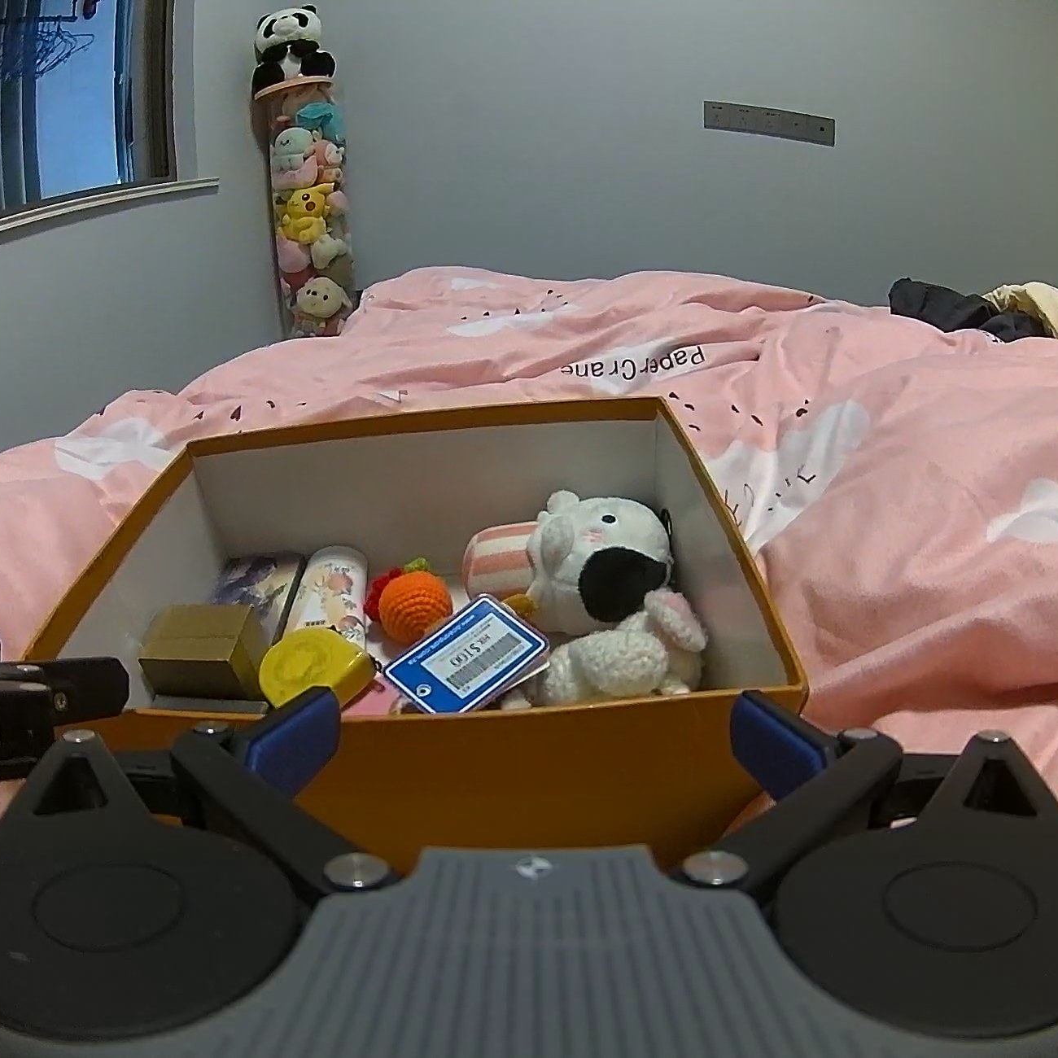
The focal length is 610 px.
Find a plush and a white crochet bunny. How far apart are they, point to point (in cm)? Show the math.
Plush: pixel (599, 553), depth: about 28.6 cm
White crochet bunny: pixel (653, 648), depth: about 22.0 cm
Offset across the image: about 3.7 cm
Depth offset = 28.6 - 22.0 = 6.6 cm
Total distance = sqrt(offset across the image^2 + depth offset^2) = sqrt(3.7^2 + 6.6^2) = 7.6 cm
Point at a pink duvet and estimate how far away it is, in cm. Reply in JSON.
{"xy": [970, 519], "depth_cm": 22.1}
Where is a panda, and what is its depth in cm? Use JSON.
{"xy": [278, 63], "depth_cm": 130.5}
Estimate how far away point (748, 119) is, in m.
1.416
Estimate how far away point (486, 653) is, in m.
0.233
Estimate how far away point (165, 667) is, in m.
0.254
